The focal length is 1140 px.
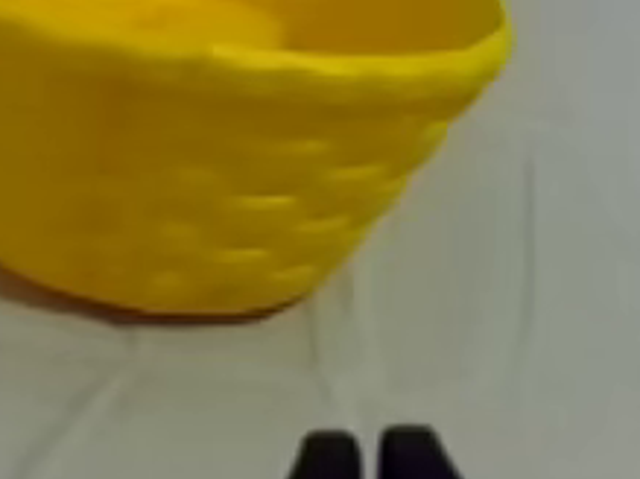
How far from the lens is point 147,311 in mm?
370

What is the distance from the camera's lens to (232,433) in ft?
1.156

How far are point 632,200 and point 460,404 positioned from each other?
171 millimetres

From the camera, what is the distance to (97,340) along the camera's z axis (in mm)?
369

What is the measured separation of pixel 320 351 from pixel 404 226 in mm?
84

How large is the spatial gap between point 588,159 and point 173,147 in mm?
271

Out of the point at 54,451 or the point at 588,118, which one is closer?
the point at 54,451

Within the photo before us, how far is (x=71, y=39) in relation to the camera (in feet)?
0.928

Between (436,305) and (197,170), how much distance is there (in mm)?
136

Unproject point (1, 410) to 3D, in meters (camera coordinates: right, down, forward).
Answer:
(-0.098, 0.052, 0.337)

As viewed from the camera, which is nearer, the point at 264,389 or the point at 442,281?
the point at 264,389

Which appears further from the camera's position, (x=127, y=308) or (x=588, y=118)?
(x=588, y=118)

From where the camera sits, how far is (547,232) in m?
0.471

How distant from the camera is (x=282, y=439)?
35.5cm

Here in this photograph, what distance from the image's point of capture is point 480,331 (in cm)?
41.6

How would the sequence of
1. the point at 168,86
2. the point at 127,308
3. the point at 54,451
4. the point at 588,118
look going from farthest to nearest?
1. the point at 588,118
2. the point at 127,308
3. the point at 54,451
4. the point at 168,86

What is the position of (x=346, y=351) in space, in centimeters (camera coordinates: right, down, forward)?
(0.9, 3.9, 39.3)

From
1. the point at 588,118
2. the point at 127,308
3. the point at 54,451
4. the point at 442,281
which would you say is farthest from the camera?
the point at 588,118

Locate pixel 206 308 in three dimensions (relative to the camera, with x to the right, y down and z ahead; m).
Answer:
(-0.037, 0.023, 0.372)

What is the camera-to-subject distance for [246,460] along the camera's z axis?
347 millimetres

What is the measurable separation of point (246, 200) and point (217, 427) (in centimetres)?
7.5

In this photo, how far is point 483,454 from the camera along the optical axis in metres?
0.372

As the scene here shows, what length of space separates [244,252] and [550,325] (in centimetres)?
13.8
